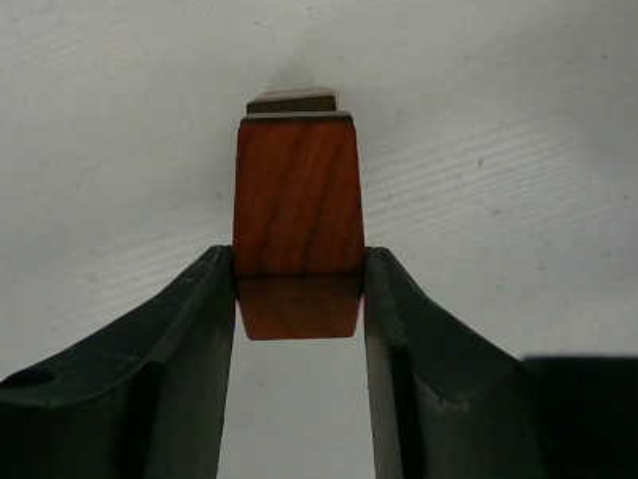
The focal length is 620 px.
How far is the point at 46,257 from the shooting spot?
0.965 ft

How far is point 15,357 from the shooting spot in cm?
30.8

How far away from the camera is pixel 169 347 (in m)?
0.089

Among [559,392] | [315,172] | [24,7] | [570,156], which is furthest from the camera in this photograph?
[570,156]

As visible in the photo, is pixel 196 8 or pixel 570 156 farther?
pixel 570 156

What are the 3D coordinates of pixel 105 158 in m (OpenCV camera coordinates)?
(-0.097, -0.037, 0.282)

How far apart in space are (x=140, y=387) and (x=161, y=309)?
0.096ft

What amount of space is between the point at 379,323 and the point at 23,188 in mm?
236

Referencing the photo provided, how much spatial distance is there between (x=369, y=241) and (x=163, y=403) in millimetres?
217

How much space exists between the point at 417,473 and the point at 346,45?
0.232 meters

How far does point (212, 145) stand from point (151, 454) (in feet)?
0.702

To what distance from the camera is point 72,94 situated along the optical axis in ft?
0.897

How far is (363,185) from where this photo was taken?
0.289 meters

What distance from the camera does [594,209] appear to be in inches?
11.60

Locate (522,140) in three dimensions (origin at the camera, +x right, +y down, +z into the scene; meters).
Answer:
(0.095, -0.046, 0.285)

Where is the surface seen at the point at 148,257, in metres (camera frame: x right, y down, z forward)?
(-0.080, 0.008, 0.295)

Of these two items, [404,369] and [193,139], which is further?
[193,139]

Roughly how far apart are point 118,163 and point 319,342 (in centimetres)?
12.8

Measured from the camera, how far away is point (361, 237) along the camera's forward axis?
146 millimetres

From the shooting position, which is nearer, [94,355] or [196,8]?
[94,355]

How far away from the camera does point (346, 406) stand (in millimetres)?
319

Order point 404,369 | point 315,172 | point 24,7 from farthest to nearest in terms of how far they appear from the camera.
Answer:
1. point 24,7
2. point 315,172
3. point 404,369

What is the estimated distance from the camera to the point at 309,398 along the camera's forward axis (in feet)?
1.042
